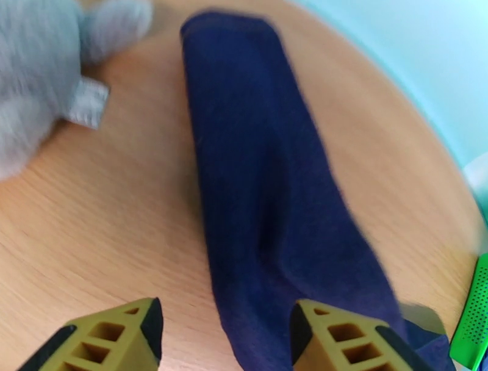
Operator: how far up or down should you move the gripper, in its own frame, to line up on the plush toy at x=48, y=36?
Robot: The gripper should go 11 cm up.
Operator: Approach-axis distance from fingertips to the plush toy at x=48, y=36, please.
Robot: About 4 cm, forward only.
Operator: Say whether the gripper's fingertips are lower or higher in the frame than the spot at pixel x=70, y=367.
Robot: In the frame, the gripper's fingertips appear higher than the spot at pixel x=70, y=367.
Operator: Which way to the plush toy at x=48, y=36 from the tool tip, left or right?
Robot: For the plush toy at x=48, y=36, it's left.
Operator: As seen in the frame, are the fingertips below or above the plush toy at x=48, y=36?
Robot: In the frame, the fingertips are below the plush toy at x=48, y=36.
